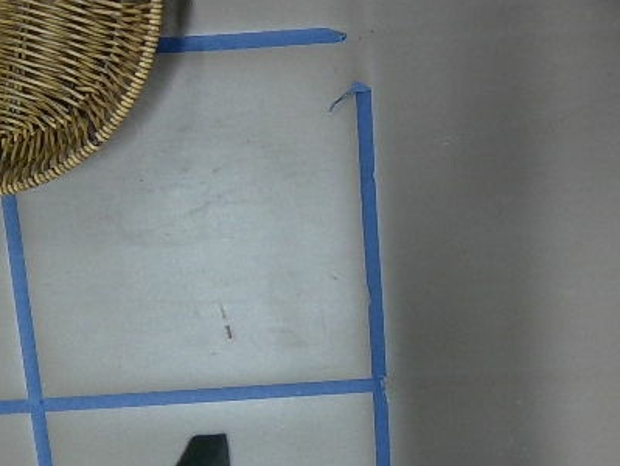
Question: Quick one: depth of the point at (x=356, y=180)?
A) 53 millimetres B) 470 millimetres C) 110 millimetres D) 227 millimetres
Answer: B

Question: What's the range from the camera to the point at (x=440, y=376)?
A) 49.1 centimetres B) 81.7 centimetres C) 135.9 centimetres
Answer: A

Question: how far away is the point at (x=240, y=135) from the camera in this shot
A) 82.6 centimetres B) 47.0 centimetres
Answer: B

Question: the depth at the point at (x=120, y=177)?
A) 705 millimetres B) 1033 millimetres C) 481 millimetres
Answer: C

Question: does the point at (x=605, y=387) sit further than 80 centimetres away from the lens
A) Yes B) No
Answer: B

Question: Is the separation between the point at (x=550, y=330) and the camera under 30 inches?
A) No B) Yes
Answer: B

